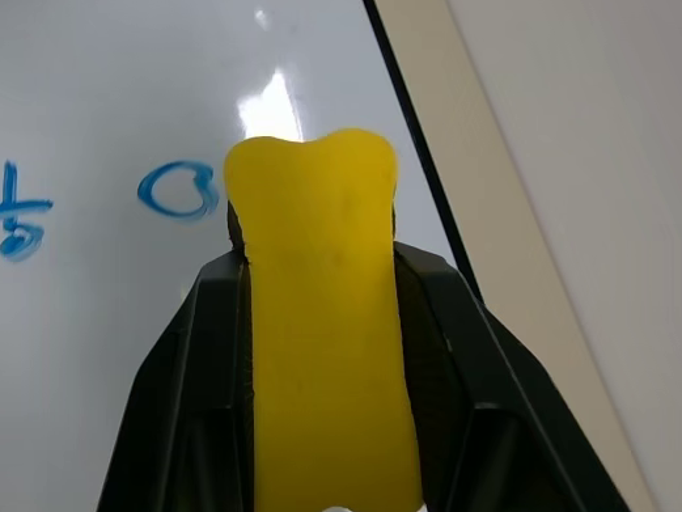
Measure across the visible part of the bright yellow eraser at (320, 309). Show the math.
Physical span: about 5.8 cm
Endpoints: (308, 142), (336, 506)
Apparent span = sqrt((336 - 308)^2 + (506 - 142)^2) = 365 px
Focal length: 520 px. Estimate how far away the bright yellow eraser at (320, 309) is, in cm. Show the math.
Depth = focal length * physical span / apparent span = 520 * 5.8 / 365 = 8.3 cm
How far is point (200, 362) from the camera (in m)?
0.066
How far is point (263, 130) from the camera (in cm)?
17.6
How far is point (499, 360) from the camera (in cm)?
6.5
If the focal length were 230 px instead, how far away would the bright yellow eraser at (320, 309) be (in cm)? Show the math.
Depth = focal length * physical span / apparent span = 230 * 5.8 / 365 = 3.7 cm
